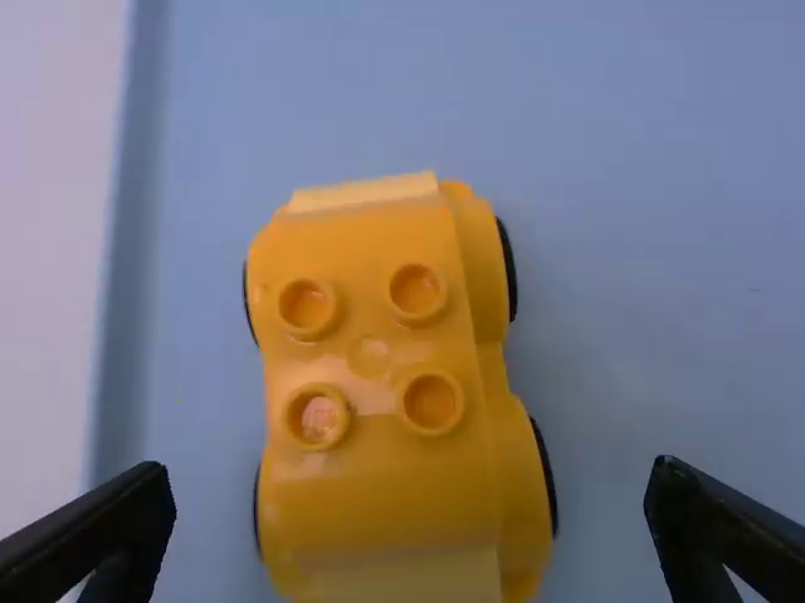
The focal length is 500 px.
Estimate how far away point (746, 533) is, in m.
0.067
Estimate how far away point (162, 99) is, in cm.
16.1
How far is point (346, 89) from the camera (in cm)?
15.7
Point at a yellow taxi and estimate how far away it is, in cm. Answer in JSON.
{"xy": [371, 483], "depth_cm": 7.6}
